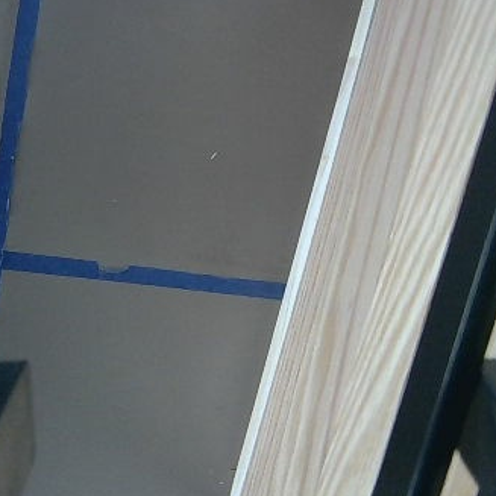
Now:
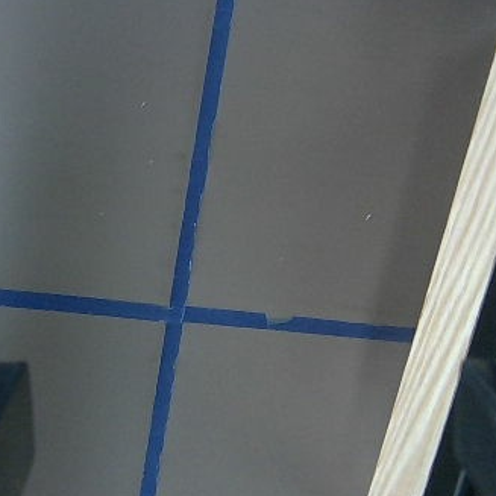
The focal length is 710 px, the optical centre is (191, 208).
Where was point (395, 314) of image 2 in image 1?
[247, 265]
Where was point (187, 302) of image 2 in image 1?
[5, 247]
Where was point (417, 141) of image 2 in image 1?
[268, 72]
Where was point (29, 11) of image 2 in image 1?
out of view
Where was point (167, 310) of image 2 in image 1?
out of view
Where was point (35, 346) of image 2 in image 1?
out of view
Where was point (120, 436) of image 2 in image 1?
out of view
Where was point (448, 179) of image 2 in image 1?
[303, 116]
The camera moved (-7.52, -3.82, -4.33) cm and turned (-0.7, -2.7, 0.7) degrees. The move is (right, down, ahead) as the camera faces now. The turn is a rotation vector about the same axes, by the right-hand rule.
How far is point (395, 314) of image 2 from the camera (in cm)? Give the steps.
Same point in image 1: (247, 265)
Lens distortion: small
Without the rotation = (247, 265) rotated by (0.7, 2.7, -0.7) degrees = (281, 256)
Parallax in x = 281 − 395 = -114 px
Pixels from centre = 281 − 191 = 90 px
Depth = (focal length × move right − pixels from centre × move ahead) ÷ parallax = (710 × (-7.52) − 90 × (-4.33)) ÷ (-114) = (-5339.2 − (-389.7)) ÷ (-114) = -4949.5 ÷ (-114) = 43.4 cm
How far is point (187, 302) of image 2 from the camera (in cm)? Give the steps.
Same point in image 1: (5, 247)
Lens distortion: small
Without the rotation = (5, 247) rotated by (0.7, 2.7, -0.7) degrees = (41, 240)
Parallax in x = 41 − 187 = -146 px
Pixels from centre = 41 − 191 = -150 px
Depth = (focal length × move right − pixels from centre × move ahead) ÷ parallax = (710 × (-7.52) − (-150) × (-4.33)) ÷ (-146) = (-5339.2 − 649.5) ÷ (-146) = -5988.7 ÷ (-146) = 41.0 cm
